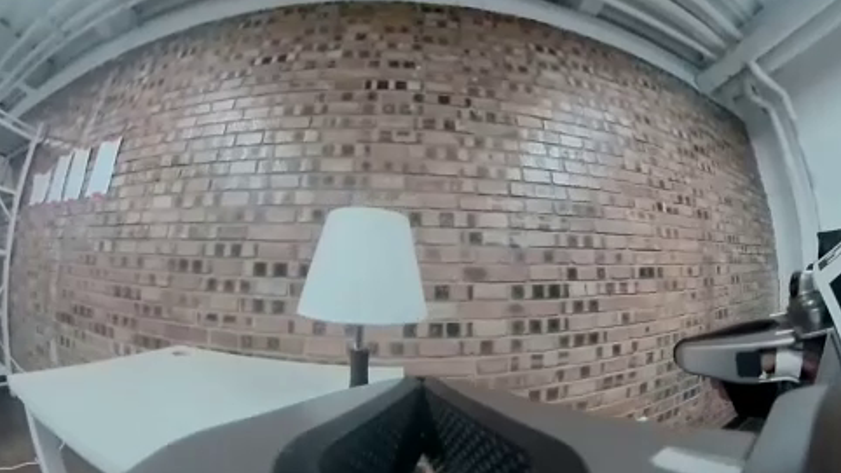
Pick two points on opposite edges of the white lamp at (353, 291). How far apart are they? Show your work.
Real size ≈ 18.4 cm
Endpoints: (308, 277), (424, 314)
Apparent size = √((424 − 308)² + (314 − 277)²) = 122 px
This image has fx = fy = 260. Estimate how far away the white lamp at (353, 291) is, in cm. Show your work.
Distance from the camera = focal length × real size ÷ apparent size = 260 × 18.4 ÷ 122 = 39.2 cm
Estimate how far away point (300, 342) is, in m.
0.775
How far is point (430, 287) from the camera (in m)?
0.835
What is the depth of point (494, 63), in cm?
101.2
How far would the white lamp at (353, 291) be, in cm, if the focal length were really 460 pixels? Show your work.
Distance from the camera = focal length × real size ÷ apparent size = 460 × 18.4 ÷ 122 = 69.4 cm
